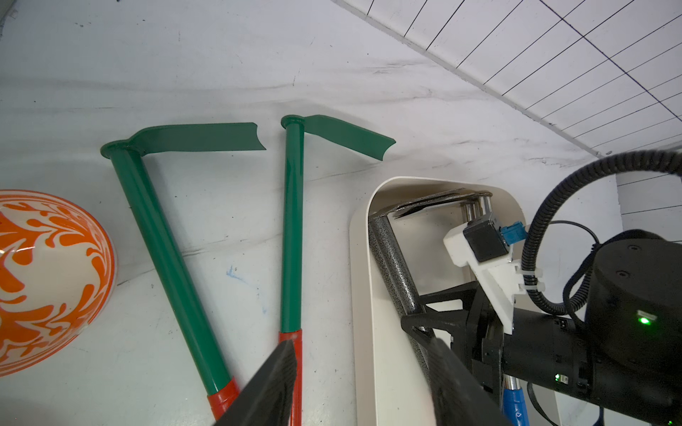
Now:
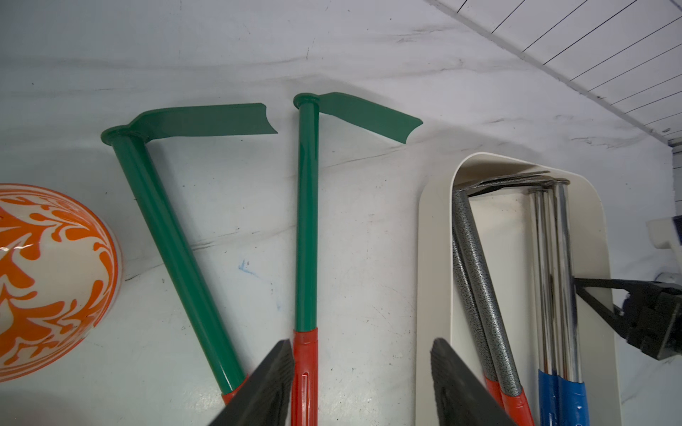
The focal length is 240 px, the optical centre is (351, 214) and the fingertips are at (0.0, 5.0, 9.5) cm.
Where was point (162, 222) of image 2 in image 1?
[156, 229]
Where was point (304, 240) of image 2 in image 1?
[290, 247]
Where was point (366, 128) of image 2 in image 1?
[346, 146]
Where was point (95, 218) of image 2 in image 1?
[96, 224]
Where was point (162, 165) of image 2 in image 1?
[157, 177]
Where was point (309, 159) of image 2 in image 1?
[295, 174]
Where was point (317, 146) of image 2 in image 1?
[302, 161]
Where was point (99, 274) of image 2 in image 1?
[90, 279]
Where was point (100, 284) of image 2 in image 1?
[91, 288]
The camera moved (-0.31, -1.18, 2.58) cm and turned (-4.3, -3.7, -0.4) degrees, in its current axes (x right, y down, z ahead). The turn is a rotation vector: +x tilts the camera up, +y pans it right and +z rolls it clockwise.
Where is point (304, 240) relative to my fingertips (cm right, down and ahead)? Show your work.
Same point in image 1: (290, 247)
Lens distortion: small, but non-square pixels can throw off triangulation
Estimated depth ≈ 24.4 cm
Right of the camera = (x - centre x) · depth / focal length = (304 - 351) · 24.4 / 240 = -4.8 cm
Down from the camera = (y - centre y) · depth / focal length = (240 - 214) · 24.4 / 240 = 2.6 cm
Offset = (right, down, depth) - fingertips = (-4.8, 2.6, 24.4) - (0.0, 5.0, 9.5) = (-4.8, -2.4, 14.9) cm
Between the fingers? no
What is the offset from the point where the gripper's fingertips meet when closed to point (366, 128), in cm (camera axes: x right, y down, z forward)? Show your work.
Same point in image 1: (346, 146)
Lens distortion: small
With the camera's turn undone = (346, 146) rotated by (4.3, 3.7, 0.4) degrees = (362, 126)
Parallax in x = 362 - 366 = -4 px, too small to triangulate
Estimated depth ≈ 30.4 cm
Right of the camera ≈ 1.8 cm
Down from the camera ≈ -10.2 cm
Offset = (right, down, depth) - fingertips = (1.8, -10.2, 30.4) - (0.0, 5.0, 9.5) = (1.8, -15.2, 20.9) cm
Between the fingers? no
